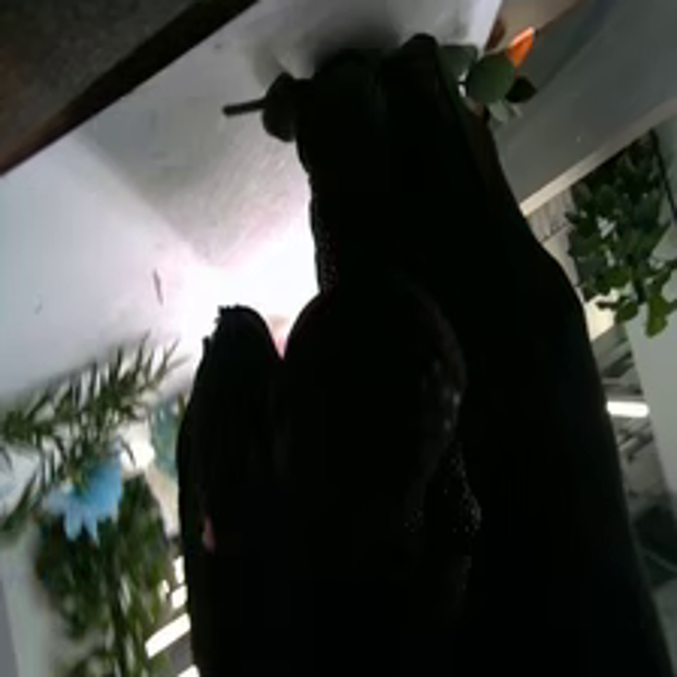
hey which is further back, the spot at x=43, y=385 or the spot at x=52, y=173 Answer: the spot at x=43, y=385
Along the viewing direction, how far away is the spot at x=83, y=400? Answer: 5.4 in
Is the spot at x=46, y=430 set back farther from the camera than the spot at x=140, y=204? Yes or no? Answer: yes
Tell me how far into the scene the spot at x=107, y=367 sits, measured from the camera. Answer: 5.5 in
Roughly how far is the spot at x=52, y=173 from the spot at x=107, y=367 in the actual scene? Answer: 3.6 in
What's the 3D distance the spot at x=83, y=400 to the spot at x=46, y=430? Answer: 0.5 in
